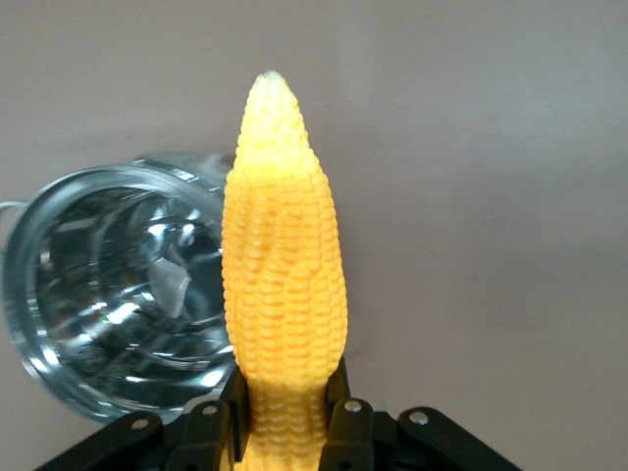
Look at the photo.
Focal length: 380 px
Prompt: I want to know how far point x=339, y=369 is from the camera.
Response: 5.7 inches, roughly.

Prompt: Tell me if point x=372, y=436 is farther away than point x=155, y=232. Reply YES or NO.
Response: NO

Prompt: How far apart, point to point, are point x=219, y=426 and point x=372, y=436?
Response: Close to 1.7 inches.

